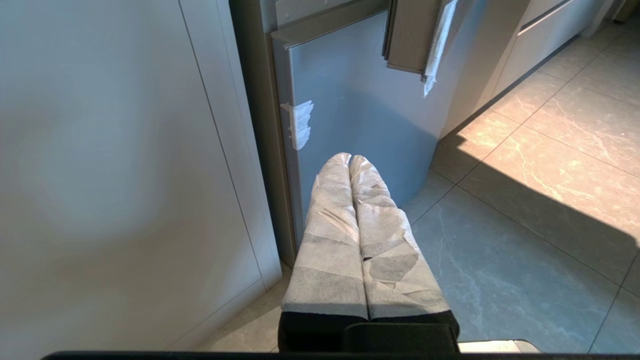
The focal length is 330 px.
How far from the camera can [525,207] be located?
4.053 feet

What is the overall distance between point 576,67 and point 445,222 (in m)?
1.525

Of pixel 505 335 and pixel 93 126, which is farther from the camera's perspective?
pixel 505 335

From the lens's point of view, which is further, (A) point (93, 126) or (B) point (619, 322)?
(B) point (619, 322)

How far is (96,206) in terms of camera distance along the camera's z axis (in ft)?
1.472

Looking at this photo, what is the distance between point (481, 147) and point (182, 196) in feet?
4.403

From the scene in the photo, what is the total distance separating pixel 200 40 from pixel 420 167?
0.864 m

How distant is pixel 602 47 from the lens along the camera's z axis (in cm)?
205.6

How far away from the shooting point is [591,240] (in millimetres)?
1134

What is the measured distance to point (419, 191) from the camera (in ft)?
4.252

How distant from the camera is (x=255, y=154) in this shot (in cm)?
62.2

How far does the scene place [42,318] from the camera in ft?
1.619

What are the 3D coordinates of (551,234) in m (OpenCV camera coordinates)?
(0.827, 0.179, 1.152)

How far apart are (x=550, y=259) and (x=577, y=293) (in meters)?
0.120

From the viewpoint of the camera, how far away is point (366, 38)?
0.545 meters

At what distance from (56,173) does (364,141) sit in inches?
21.44

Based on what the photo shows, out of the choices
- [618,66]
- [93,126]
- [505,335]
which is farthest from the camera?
[618,66]

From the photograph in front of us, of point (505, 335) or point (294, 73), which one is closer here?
point (294, 73)

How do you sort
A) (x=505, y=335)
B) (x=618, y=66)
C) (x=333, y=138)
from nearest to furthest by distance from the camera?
(x=333, y=138)
(x=505, y=335)
(x=618, y=66)

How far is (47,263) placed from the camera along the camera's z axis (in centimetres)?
44.7

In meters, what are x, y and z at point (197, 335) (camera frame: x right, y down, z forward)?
(-0.329, 0.406, 0.874)

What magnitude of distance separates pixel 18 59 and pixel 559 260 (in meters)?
1.391

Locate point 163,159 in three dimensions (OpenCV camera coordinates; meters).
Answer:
(-0.232, -0.037, 0.482)
